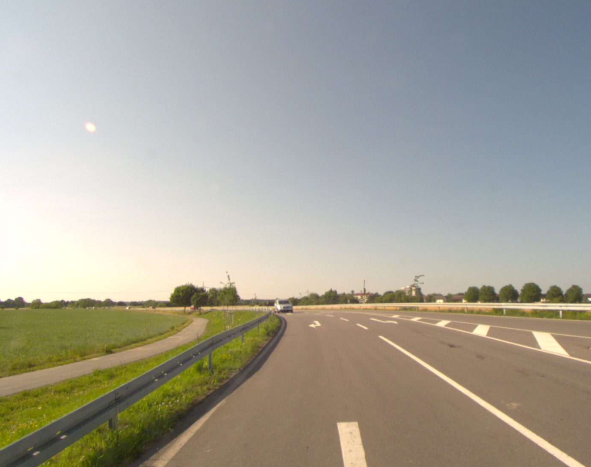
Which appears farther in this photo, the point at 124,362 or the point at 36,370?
the point at 124,362

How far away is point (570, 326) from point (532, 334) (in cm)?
354

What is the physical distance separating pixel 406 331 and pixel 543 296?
3234 centimetres

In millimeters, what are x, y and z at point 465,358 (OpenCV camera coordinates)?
(4315, 3077, 8966)

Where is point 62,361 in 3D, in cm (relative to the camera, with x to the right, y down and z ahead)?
(-1143, 641, 1983)

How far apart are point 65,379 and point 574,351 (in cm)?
1625

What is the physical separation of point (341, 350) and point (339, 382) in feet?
13.9

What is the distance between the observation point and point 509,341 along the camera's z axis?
11.3 meters

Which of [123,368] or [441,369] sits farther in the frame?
[123,368]

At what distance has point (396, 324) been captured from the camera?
19089 millimetres

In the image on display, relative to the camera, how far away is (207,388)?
7.24 m

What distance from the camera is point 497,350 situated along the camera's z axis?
32.2 ft

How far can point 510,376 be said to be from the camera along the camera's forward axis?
22.0ft

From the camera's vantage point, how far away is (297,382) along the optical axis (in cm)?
738

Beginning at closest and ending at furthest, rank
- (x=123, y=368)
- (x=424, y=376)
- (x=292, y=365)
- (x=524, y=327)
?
(x=424, y=376) → (x=292, y=365) → (x=524, y=327) → (x=123, y=368)

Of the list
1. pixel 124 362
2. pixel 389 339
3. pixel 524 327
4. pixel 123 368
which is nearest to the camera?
pixel 389 339

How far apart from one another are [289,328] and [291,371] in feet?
38.2

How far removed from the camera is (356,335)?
15.0 meters

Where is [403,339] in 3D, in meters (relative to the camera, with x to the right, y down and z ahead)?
(3.87, 3.68, 12.91)

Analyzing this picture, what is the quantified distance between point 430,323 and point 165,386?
15782 mm

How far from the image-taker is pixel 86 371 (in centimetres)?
1617

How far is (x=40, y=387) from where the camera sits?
40.9ft

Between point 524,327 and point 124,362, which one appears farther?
point 124,362
